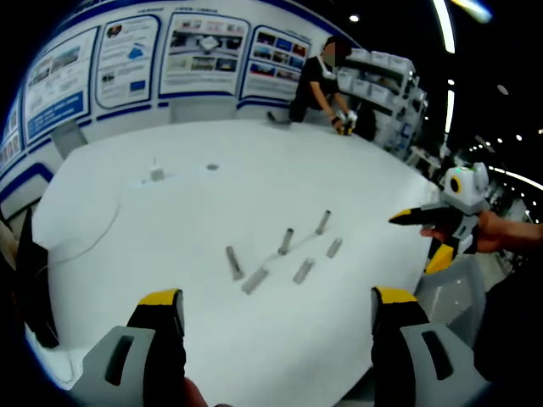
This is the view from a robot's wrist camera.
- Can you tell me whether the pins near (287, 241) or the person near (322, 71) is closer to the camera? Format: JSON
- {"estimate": "pins"}
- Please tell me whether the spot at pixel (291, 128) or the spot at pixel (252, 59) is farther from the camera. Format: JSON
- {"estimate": "spot at pixel (252, 59)"}
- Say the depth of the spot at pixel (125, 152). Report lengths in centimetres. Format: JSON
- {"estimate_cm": 49.2}
